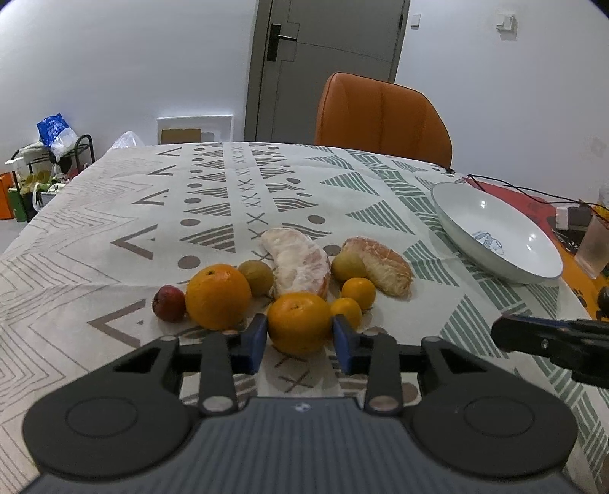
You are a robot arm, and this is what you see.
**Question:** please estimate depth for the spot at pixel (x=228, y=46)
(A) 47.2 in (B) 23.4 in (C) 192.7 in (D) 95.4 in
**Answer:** A

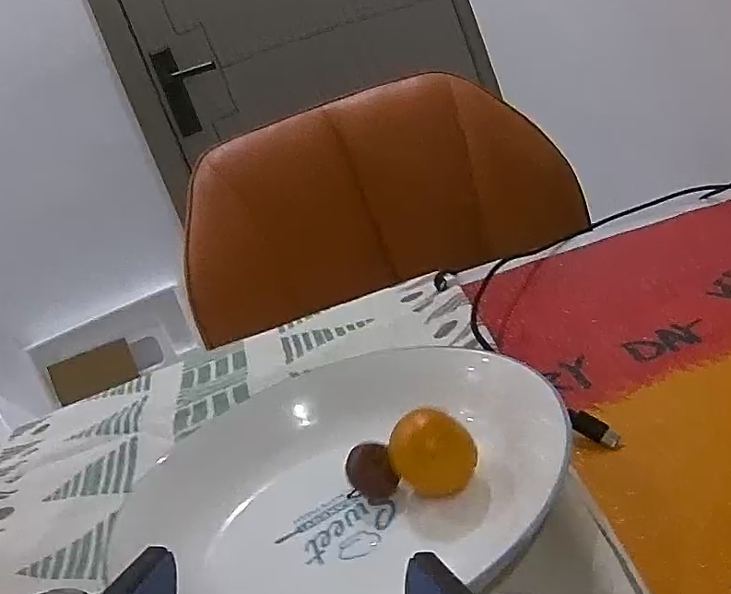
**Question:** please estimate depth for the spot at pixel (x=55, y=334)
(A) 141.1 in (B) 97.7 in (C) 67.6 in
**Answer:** C

